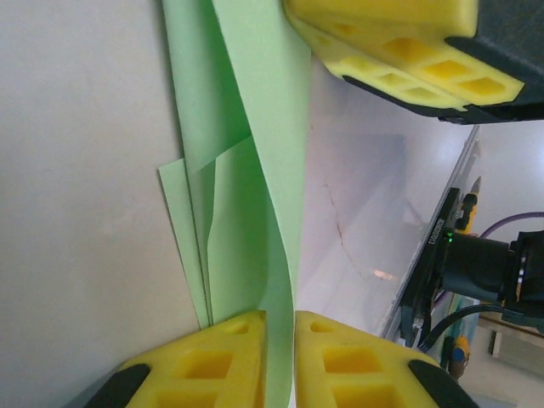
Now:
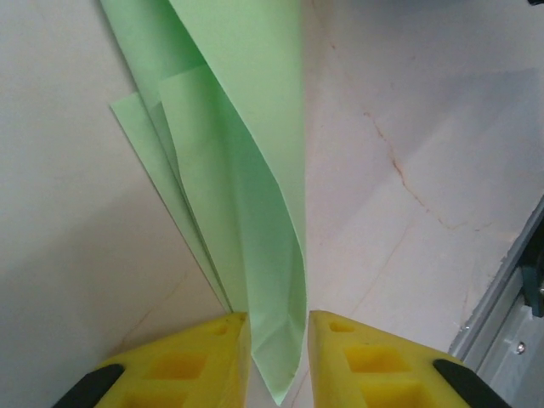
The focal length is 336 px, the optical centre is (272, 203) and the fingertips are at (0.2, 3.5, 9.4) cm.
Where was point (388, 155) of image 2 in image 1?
[334, 219]
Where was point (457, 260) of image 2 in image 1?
[367, 306]
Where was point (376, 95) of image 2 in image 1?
[334, 170]
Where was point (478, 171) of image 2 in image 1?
[386, 232]
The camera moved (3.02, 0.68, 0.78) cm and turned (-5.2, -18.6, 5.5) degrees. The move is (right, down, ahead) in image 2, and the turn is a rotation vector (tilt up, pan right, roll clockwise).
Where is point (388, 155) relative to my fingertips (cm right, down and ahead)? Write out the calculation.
Match in image 1: (334, 219)
Lens distortion: small
Without the rotation = (334, 219) rotated by (5.2, 18.6, -5.5) degrees = (459, 176)
Disparity in x = 459 - 388 = 71 px
Pixels from centre = 459 - 272 = 187 px
Depth = (focal length * move right - pixels from centre * move ahead) / disparity = (336 * 3.02 - 187 * 0.78) / 71 = (1014.72 - 145.86) / 71 = 868.86 / 71 = 12.2 cm
Right of the camera = (x - centre x) * depth / focal length = (388 - 272) * 12.2 / 336 = 4.2 cm
Down from the camera = (y - centre y) * depth / focal length = (155 - 203) * 12.2 / 336 = -1.7 cm
Offset = (right, down, depth) - fingertips = (4.2, -1.7, 12.2) - (0.2, 3.5, 9.4) = (4.0, -5.2, 2.8) cm
If I closed now, would that point be between the fingertips? no
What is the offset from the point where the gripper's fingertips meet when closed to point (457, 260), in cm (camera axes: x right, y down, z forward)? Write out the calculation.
Match in image 1: (367, 306)
Lens distortion: small
Without the rotation = (367, 306) rotated by (5.2, 18.6, -5.5) degrees = (508, 271)
Disparity in x = 508 - 457 = 51 px
Pixels from centre = 508 - 272 = 236 px
Depth = (focal length * move right - pixels from centre * move ahead) / disparity = (336 * 3.02 - 236 * 0.78) / 51 = (1014.72 - 184.08) / 51 = 830.64 / 51 = 16.3 cm
Right of the camera = (x - centre x) * depth / focal length = (457 - 272) * 16.3 / 336 = 9.0 cm
Down from the camera = (y - centre y) * depth / focal length = (260 - 203) * 16.3 / 336 = 2.8 cm
Offset = (right, down, depth) - fingertips = (9.0, 2.8, 16.3) - (0.2, 3.5, 9.4) = (8.8, -0.7, 6.9) cm
If I closed now, would that point be between the fingertips? no
